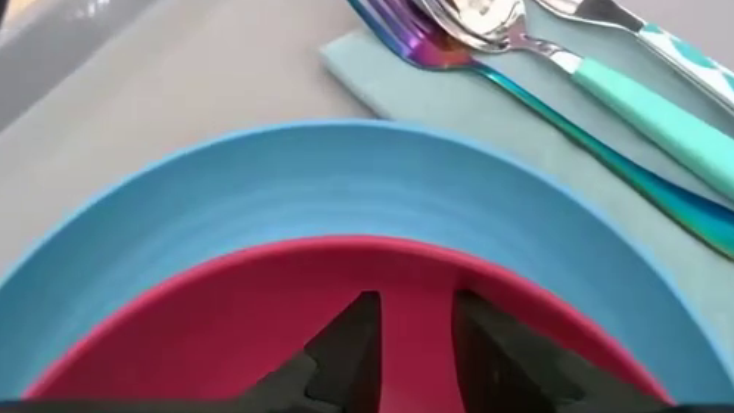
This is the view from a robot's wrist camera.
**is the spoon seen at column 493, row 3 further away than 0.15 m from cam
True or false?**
True

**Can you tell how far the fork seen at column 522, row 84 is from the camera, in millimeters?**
The depth is 208 mm.

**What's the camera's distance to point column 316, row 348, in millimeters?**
Close to 75 mm.

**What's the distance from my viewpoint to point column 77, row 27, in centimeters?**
I'd say 22.0 cm.

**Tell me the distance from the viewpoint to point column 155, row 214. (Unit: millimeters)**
That's 173 mm.

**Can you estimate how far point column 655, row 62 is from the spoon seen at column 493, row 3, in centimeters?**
Around 7.5 cm.

